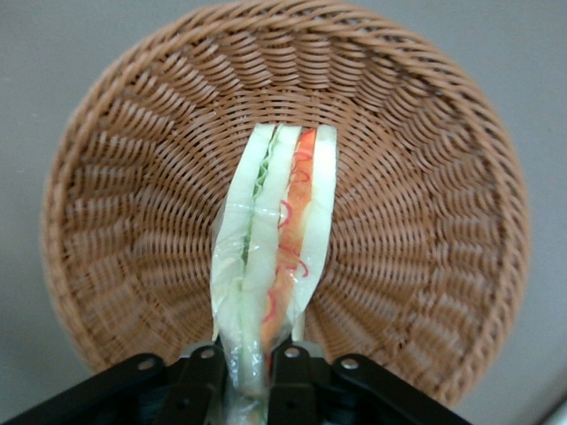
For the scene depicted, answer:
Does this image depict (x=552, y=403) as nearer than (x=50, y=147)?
No

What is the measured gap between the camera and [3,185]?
261 millimetres

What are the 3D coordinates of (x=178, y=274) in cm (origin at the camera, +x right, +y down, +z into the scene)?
(-7.9, 4.3, 25.3)

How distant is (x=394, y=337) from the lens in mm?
252

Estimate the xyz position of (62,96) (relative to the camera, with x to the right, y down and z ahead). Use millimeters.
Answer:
(-162, -87, 247)

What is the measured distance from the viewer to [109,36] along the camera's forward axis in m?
0.238

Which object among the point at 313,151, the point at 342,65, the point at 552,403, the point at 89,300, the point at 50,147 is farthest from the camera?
the point at 552,403

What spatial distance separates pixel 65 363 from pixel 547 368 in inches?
15.55

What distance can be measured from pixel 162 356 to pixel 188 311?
0.037m

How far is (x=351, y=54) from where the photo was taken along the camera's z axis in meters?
0.191

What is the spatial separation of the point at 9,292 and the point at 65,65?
18.5 centimetres

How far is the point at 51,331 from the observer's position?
0.283 m

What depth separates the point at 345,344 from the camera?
10.22 inches

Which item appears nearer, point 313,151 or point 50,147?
point 313,151

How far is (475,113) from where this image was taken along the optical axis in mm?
182

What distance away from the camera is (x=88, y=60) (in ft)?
0.793

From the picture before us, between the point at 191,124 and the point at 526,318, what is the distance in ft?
0.956

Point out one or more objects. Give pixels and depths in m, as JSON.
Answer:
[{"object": "basket", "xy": [416, 178], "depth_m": 0.235}]
